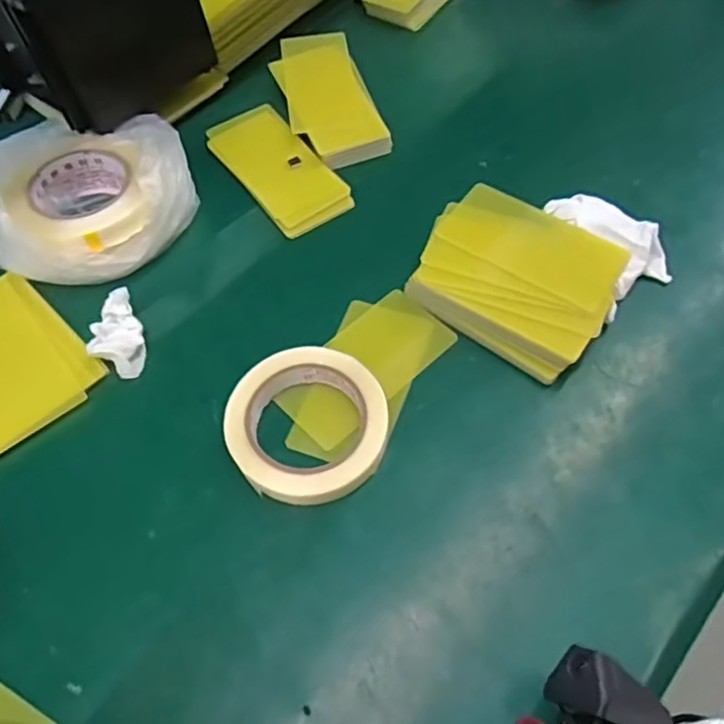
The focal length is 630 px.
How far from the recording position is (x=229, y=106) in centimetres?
63.3

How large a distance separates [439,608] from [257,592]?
114mm

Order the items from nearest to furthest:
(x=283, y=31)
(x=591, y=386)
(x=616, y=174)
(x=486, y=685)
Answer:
1. (x=486, y=685)
2. (x=591, y=386)
3. (x=616, y=174)
4. (x=283, y=31)

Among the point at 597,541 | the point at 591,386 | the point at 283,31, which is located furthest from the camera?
the point at 283,31

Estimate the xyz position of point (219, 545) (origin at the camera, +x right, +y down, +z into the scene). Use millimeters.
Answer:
(-93, 121, 406)

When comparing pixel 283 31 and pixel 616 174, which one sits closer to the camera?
pixel 616 174

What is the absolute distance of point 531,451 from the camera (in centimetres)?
44.0

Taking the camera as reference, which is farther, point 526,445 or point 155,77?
point 155,77

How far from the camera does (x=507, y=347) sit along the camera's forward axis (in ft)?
1.568

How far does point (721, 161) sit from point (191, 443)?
512mm

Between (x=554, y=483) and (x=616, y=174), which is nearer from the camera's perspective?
(x=554, y=483)

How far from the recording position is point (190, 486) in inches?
17.01

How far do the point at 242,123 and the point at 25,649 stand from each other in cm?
47.2

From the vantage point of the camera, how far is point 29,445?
459 millimetres

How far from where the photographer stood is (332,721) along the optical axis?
35.5 cm

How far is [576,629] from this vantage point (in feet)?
1.236

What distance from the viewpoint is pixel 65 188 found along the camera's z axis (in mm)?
569

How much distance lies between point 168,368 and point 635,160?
43.6cm

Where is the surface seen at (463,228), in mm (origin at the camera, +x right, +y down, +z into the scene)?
(80, -102, 504)

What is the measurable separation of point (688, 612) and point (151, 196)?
0.471m

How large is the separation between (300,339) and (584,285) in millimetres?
218

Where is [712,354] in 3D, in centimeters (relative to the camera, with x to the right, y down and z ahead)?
(26.0, -0.4, 47.2)

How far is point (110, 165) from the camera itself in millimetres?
565
